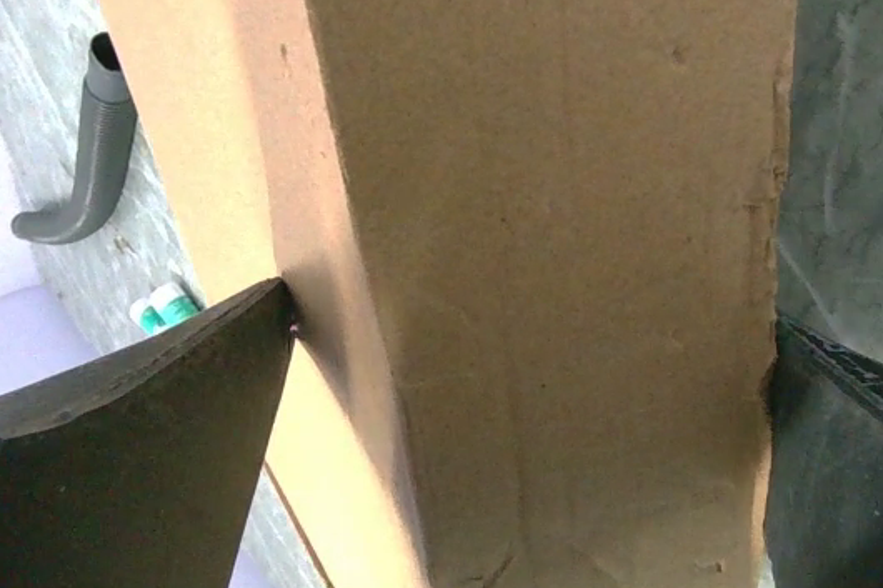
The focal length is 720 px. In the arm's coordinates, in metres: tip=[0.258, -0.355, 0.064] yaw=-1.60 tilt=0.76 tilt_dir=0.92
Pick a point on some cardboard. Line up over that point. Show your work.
Cardboard: at (448, 9)
Going straight down, the gripper lands at: (508, 298)
Offset right in the picture ≈ 0.023 m (measured parallel to the ground, though from here the point appears left of the landing spot)
Offset up in the picture ≈ 0.067 m
Picture right, in the arm's axes = (cos(yaw), sin(yaw)) = (cos(-1.60), sin(-1.60)) = (-0.029, -1.000)
Picture up, in the arm's axes = (-sin(yaw), cos(yaw)) = (1.000, -0.029)
Move = offset right × picture right + offset up × picture up = 0.023 × (-0.029, -1.000) + 0.067 × (1.000, -0.029) = (0.066, -0.025) m
Goal = tip + move = (0.258, -0.355) + (0.066, -0.025) = (0.324, -0.380) m
Distance to move = √(0.066² + (-0.025)²) = 0.071 m
Lined up already (within 0.02 m)? 0.071 ≥ 0.02, so no
